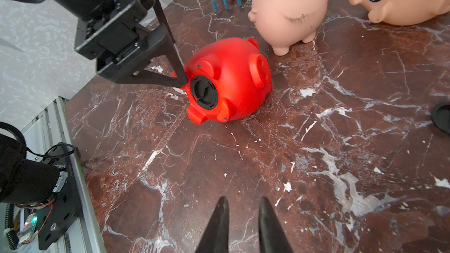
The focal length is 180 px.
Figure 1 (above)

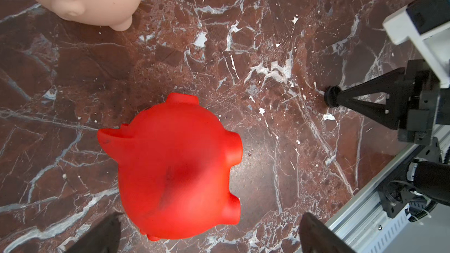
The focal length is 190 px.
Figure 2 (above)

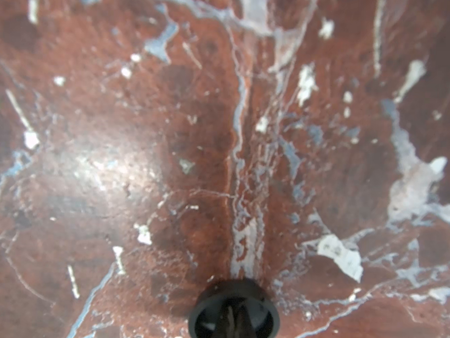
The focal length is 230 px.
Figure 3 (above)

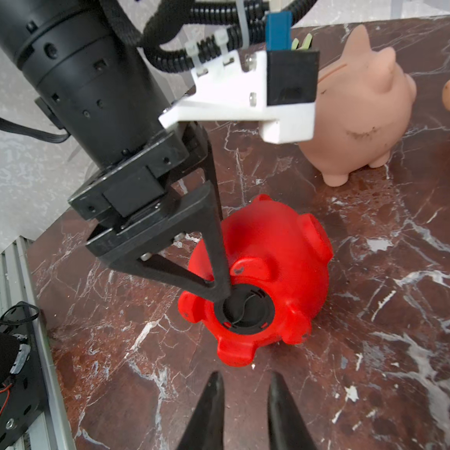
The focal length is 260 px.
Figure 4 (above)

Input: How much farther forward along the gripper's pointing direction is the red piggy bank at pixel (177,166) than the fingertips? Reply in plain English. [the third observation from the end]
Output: 40 millimeters.
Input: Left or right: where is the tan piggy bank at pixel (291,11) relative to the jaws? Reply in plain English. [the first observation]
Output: I'd say right.
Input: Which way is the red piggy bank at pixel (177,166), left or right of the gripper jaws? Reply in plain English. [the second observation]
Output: My answer: left.
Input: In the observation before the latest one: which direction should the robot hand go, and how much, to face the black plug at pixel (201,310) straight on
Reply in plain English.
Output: Move 12 millimeters left and 8 millimeters up.
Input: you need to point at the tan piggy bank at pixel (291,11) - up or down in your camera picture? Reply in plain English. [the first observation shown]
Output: Camera frame says up.
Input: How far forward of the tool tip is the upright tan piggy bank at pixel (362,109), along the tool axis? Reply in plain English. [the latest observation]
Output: Around 194 millimeters forward.
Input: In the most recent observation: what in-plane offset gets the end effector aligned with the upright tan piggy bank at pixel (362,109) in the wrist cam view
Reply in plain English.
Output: Move 105 millimeters right and 77 millimeters up.
